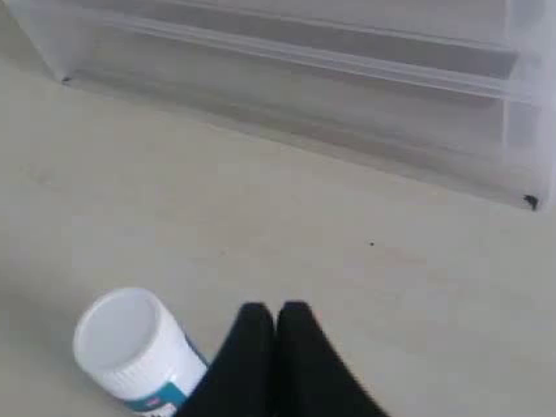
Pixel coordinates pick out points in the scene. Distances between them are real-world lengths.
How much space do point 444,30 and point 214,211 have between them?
0.162 meters

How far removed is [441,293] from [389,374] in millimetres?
46

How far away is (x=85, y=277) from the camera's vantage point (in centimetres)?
35.9

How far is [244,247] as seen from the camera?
0.345m

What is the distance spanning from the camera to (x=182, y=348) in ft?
0.865

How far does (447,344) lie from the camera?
28.5 cm

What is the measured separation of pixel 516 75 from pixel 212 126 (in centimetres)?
20.0

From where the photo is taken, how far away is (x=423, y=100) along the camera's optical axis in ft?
1.027

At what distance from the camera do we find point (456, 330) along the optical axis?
28.8 cm

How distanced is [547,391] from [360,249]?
4.15 inches

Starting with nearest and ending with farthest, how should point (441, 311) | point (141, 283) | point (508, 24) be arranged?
point (508, 24) < point (441, 311) < point (141, 283)

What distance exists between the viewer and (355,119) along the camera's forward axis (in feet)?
1.165

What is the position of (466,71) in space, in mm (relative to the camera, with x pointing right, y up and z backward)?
(83, 61, -283)

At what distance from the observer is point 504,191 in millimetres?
326

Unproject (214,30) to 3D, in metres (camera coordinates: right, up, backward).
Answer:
(-0.035, 0.098, -0.352)

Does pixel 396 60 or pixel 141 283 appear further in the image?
pixel 141 283

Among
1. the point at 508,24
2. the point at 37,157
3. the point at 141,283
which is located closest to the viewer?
the point at 508,24

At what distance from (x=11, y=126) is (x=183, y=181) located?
160 mm

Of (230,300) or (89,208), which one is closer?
(230,300)

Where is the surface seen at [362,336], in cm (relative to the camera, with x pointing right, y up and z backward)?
(3.8, -5.8, -29.7)

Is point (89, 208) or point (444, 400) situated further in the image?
point (89, 208)

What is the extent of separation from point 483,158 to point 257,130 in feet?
0.458

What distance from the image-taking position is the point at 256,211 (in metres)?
0.358
